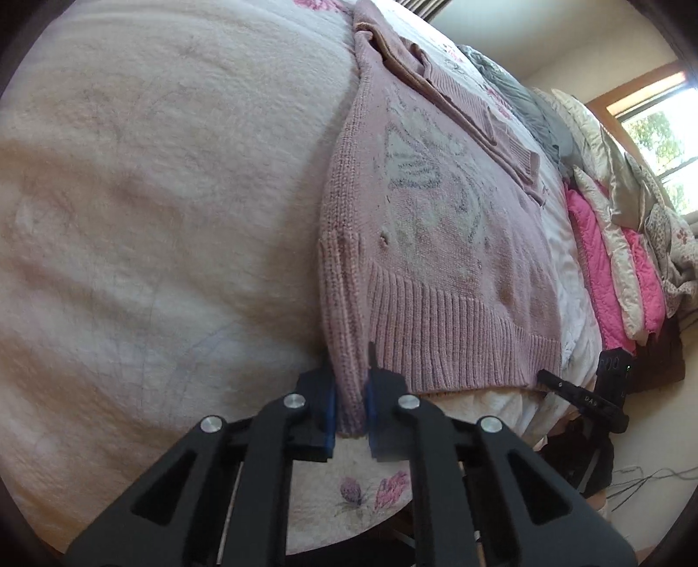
What distance is the surface at <292, 60> from the camera at? Measure in meters. Just the number.
=> 0.128
Depth comparison between the surface at <344, 63> and the surface at <345, 137>: which is farther?
=> surface at <344, 63>
Please estimate how far the surface at <171, 186> lies from the surface at <460, 196>. Measure in meters. Just the number.
=> 0.245
